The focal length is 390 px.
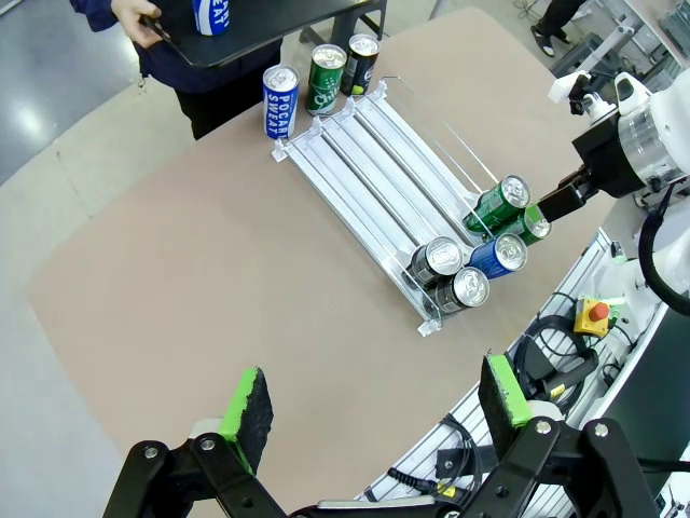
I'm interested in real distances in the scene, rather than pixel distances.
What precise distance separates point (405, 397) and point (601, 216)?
578 mm

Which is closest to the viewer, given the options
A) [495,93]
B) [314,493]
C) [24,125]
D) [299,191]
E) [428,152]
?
[314,493]

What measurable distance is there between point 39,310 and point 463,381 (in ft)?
2.277

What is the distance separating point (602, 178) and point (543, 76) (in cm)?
62.9

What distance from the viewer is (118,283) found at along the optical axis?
525 millimetres

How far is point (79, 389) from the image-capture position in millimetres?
475

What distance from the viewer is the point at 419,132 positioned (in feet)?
2.218

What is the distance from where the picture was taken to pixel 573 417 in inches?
29.38

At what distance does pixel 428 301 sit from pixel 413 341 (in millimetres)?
65

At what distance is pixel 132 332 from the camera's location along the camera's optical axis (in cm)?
51.3

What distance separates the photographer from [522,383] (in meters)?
0.734

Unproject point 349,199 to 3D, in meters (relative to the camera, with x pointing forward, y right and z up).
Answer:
(0.613, 0.009, 0.102)

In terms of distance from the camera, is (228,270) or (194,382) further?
(228,270)

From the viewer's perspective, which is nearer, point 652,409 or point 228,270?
point 228,270

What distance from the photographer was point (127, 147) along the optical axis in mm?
1472

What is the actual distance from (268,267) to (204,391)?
0.206 metres

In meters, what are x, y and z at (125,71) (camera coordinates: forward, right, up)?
(1.563, -1.086, 0.950)

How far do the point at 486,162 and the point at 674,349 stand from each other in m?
0.724

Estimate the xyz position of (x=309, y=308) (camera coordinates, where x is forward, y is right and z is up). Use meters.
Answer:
(0.568, -0.050, -0.066)

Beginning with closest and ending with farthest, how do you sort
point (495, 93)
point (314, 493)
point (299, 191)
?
point (314, 493) < point (299, 191) < point (495, 93)

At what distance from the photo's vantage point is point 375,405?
0.551m

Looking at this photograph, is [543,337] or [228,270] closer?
[228,270]

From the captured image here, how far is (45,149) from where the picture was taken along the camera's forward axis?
4.589ft
